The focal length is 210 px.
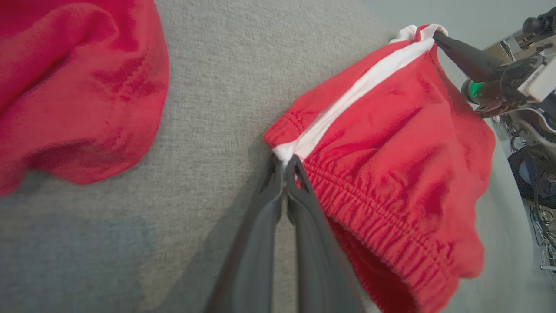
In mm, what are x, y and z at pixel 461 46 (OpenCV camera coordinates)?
(200, -114, 221)

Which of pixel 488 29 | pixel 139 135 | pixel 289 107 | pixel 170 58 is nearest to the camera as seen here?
pixel 139 135

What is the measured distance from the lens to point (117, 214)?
0.07 meters

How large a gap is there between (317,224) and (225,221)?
0.126 ft

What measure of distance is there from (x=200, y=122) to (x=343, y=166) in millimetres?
79

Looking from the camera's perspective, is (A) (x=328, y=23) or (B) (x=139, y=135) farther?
(A) (x=328, y=23)

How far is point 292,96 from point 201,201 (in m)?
0.08

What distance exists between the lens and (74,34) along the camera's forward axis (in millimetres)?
61

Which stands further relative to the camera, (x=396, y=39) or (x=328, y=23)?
(x=396, y=39)

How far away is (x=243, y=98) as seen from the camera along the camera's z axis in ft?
0.35

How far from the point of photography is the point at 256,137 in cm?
10.4

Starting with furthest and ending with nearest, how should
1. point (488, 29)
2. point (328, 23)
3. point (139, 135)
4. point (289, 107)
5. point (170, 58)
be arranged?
point (488, 29)
point (328, 23)
point (289, 107)
point (170, 58)
point (139, 135)

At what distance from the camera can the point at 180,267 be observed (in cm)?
7.3

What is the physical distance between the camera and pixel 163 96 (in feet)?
0.26

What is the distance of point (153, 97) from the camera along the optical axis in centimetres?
7.6

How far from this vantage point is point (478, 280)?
18.9 centimetres

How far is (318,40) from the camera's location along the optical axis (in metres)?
0.16

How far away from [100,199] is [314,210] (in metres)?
0.07

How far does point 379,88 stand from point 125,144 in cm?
18.1

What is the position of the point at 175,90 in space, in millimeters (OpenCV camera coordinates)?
(-44, -26, 90)

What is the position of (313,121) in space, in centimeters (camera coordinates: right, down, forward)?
(2.0, -1.6, 11.8)

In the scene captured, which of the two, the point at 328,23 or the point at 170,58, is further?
the point at 328,23

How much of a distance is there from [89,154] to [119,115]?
14mm
